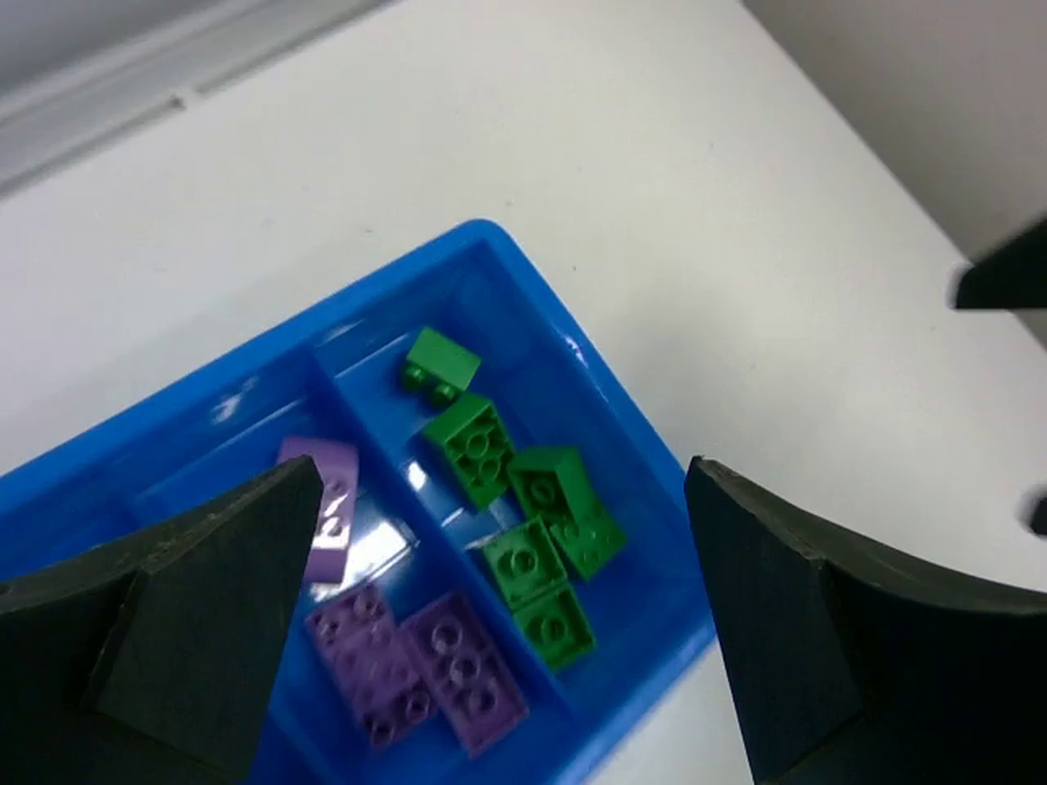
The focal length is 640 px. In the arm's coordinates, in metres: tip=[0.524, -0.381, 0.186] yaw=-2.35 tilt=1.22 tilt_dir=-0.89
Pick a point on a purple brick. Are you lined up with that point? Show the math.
Purple brick: at (470, 682)
Where the gripper would land, going straight down: (407, 544)
Offset right in the picture ≈ 0.028 m
Offset up in the picture ≈ -0.058 m
Picture right, in the arm's axes = (cos(yaw), sin(yaw)) = (cos(-2.35), sin(-2.35)) = (-0.703, -0.711)
Picture up, in the arm's axes = (-sin(yaw), cos(yaw)) = (0.711, -0.703)
Move = offset right × picture right + offset up × picture up = 0.028 × (-0.703, -0.711) + (-0.058) × (0.711, -0.703) = (-0.061, 0.021) m
New position = tip + move = (0.524, -0.381) + (-0.061, 0.021) = (0.463, -0.360) m
Length of the move = √((-0.061)² + 0.021²) = 0.065 m
Lined up (within 0.02 m)? 0.065 ≥ 0.02, so no
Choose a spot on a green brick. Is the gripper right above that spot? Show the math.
Green brick: at (467, 434)
Where the gripper would land, going straight down: (407, 544)
Offset right in the picture ≈ 0.022 m
Offset up in the picture ≈ 0.049 m
Picture right, in the arm's axes = (cos(yaw), sin(yaw)) = (cos(-2.35), sin(-2.35)) = (-0.703, -0.711)
Picture up, in the arm's axes = (-sin(yaw), cos(yaw)) = (0.711, -0.703)
Move = offset right × picture right + offset up × picture up = 0.022 × (-0.703, -0.711) + 0.049 × (0.711, -0.703) = (0.019, -0.050) m
New position = tip + move = (0.524, -0.381) + (0.019, -0.050) = (0.543, -0.431) m
Length of the move = √(0.019² + (-0.050)²) = 0.053 m
Lined up (within 0.02 m)? 0.053 ≥ 0.02, so no
